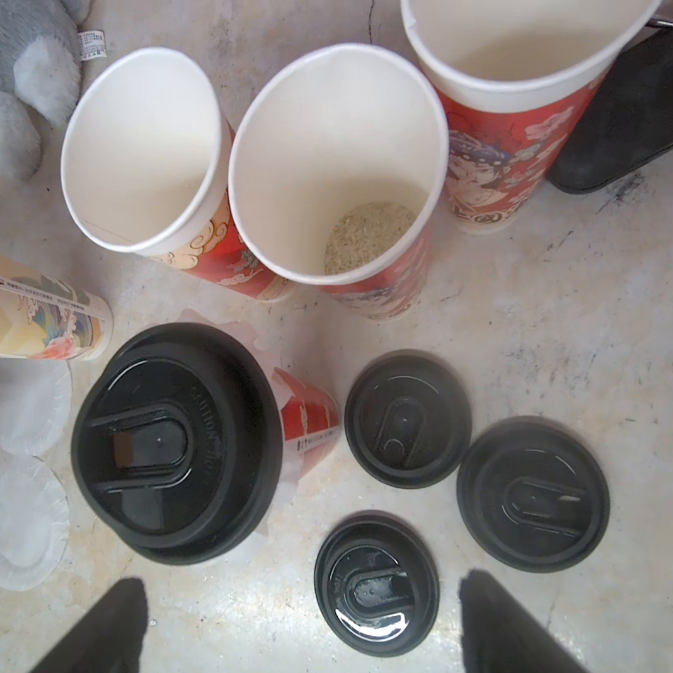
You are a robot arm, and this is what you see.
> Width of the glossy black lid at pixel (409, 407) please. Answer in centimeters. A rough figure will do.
9
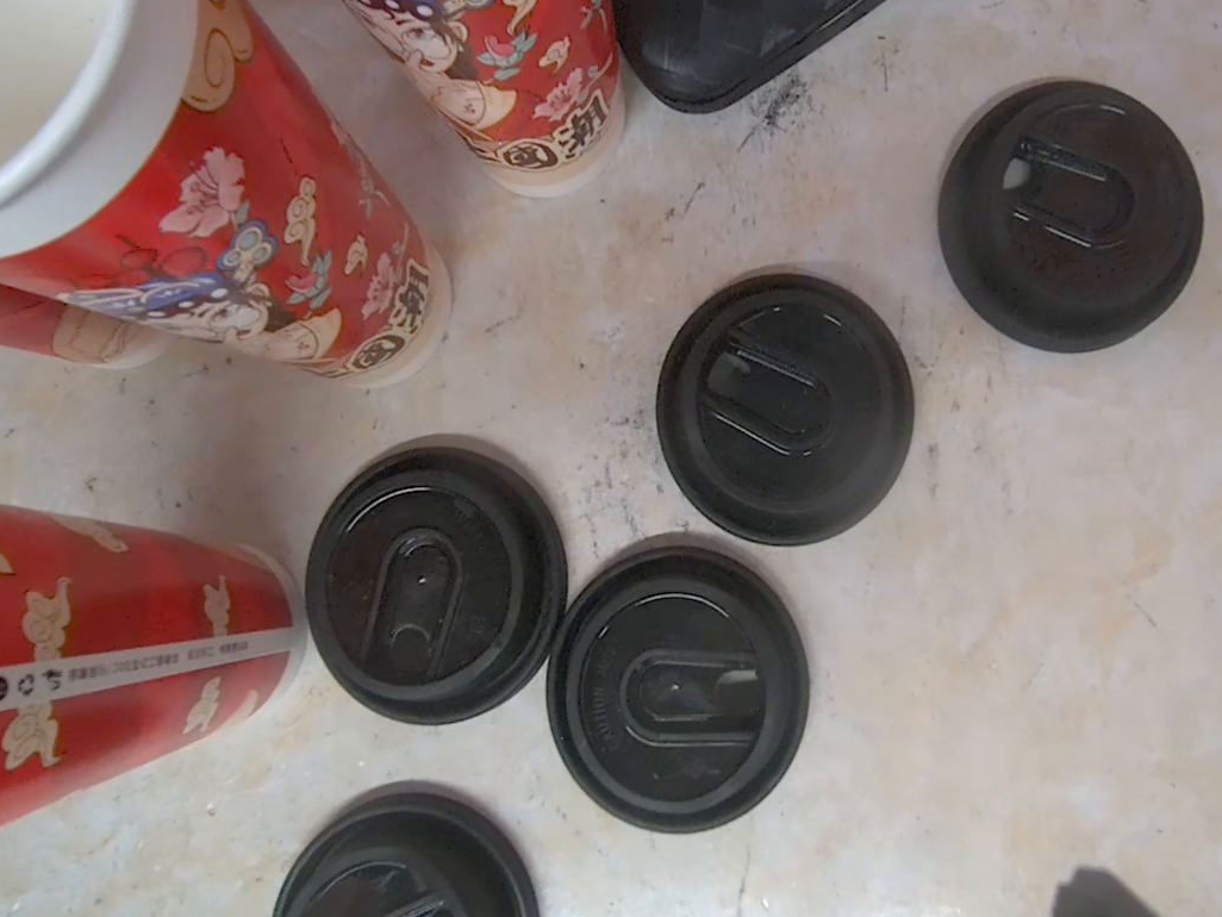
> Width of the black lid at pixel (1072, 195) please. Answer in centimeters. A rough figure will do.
9
